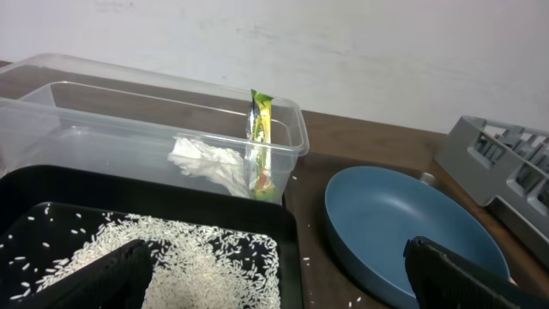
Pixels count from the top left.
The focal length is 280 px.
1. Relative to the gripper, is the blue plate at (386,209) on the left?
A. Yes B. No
B
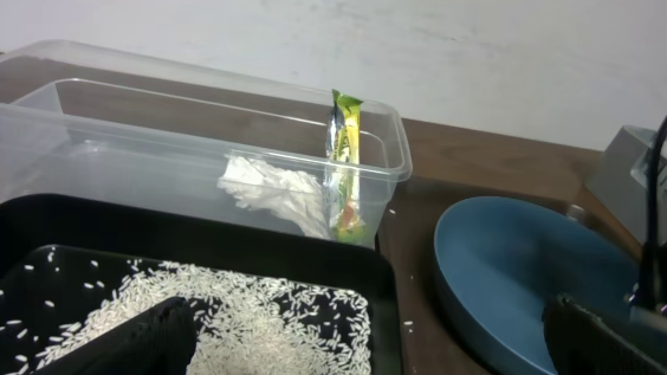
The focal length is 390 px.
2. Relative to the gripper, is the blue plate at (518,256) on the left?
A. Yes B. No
B
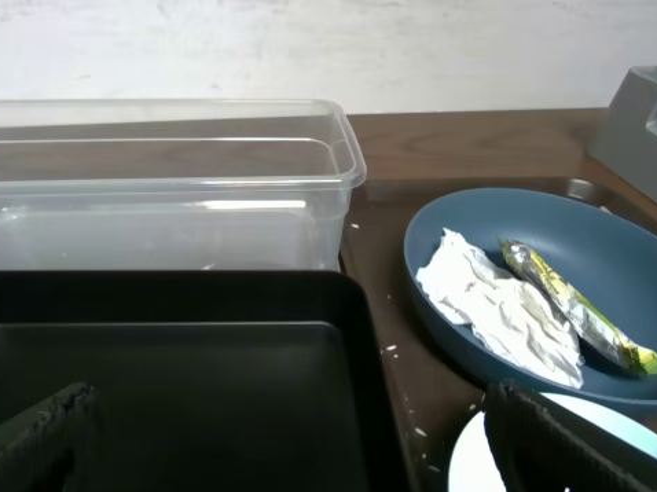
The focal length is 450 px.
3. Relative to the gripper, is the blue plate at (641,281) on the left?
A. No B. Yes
A
